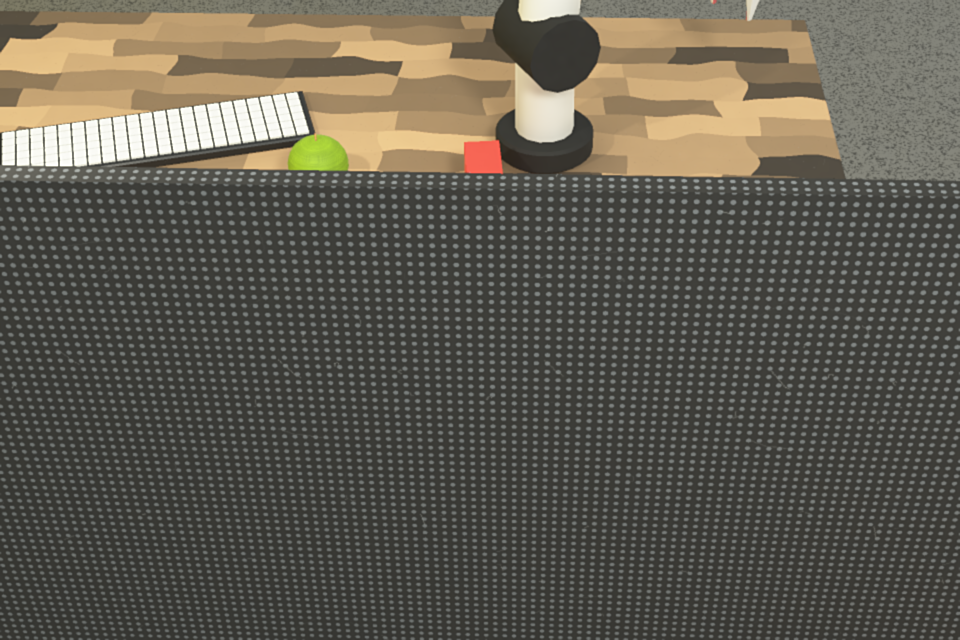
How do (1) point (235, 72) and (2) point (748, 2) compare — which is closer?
(2) point (748, 2)

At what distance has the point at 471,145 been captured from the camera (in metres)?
1.909

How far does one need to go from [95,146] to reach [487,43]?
0.624 m

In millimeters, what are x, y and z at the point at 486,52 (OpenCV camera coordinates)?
(10, -410, 2220)

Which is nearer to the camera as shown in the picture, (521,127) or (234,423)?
(234,423)

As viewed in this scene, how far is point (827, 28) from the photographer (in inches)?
158.73

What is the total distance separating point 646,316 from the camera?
1093mm

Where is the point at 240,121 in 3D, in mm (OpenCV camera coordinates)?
(-338, -280, 2042)

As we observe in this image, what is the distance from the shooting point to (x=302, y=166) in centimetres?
188.2

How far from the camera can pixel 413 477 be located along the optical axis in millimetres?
1216

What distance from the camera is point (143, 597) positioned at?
1334mm

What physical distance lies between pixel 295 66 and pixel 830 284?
4.270ft

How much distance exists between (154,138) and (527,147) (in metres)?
0.520

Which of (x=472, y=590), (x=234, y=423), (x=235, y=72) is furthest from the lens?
(x=235, y=72)

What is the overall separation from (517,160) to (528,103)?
7.9 centimetres

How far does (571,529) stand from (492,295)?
0.263 metres

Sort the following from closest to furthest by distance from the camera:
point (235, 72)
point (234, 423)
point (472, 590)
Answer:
1. point (234, 423)
2. point (472, 590)
3. point (235, 72)

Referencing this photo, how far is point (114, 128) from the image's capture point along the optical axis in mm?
2033

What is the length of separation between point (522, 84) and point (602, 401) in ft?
2.806

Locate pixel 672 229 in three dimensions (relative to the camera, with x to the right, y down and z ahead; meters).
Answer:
(0.138, -0.065, 1.041)

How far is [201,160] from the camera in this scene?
1.996 meters

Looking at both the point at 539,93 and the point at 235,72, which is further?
the point at 235,72

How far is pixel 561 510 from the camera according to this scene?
1.232m
